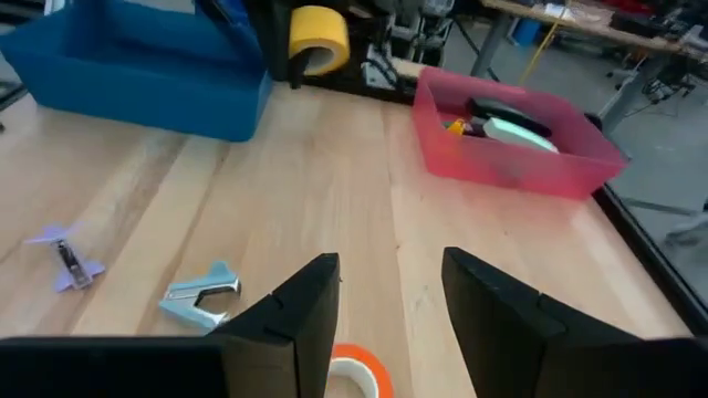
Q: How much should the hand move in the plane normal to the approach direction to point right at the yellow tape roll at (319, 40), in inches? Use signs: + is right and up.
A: -1.5, 2.9
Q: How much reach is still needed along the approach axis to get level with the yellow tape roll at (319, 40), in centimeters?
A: 18.7
